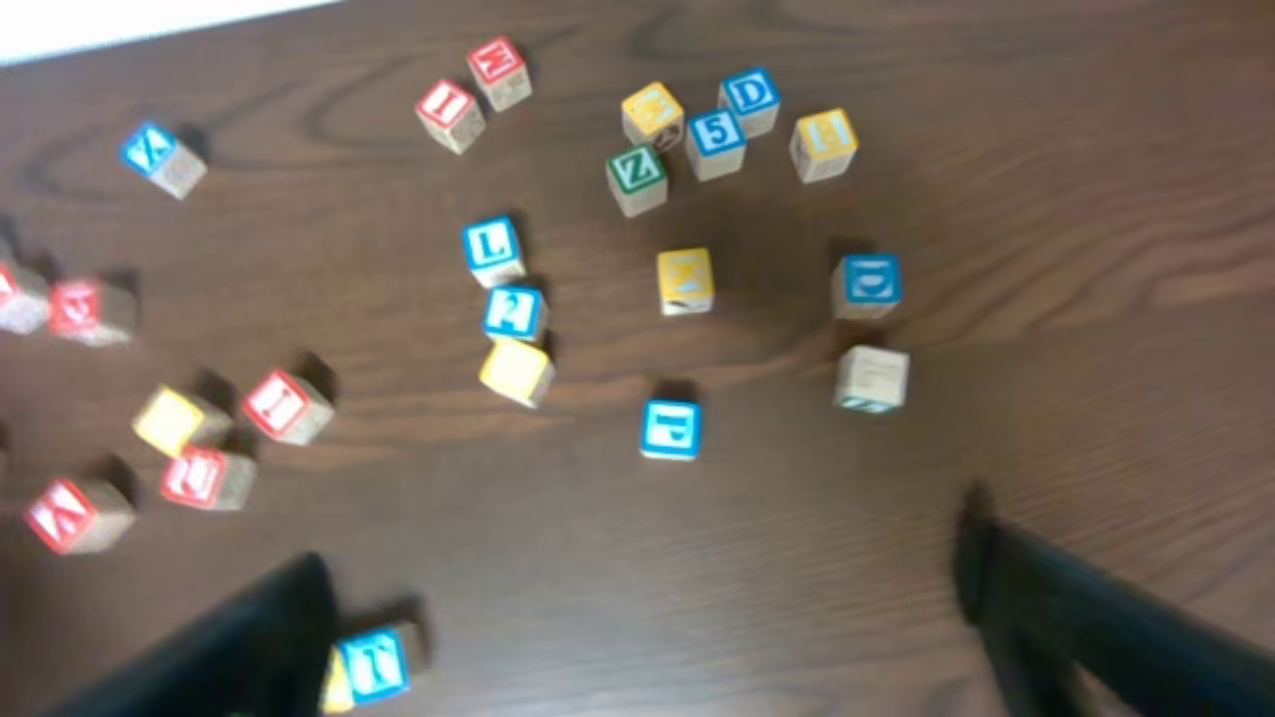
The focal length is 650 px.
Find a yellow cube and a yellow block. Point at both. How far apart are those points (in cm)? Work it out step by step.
Yellow cube: pixel (684, 265), depth ≈ 38.6 cm
Yellow block: pixel (829, 140), depth ≈ 40.4 cm
Difference in the image plane ≈ 12.4 cm
Depth difference = 40.4 − 38.6 = 1.8 cm
Total distance = √(difference in the image plane² + depth difference²) = √(12.4² + 1.8²) = 12.5 cm
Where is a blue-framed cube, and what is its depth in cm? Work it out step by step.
Position in the image: (670, 417)
Edge pixels: (642, 429), (700, 429)
Span in pixels = 700 − 642 = 58 px
Actual span ≈ 3.2 cm
Depth = focal length × actual span ÷ span in pixels = 650 × 3.2 ÷ 58 = 35.9 cm
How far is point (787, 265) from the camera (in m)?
0.416
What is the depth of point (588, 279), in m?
0.419
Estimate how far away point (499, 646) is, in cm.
36.5
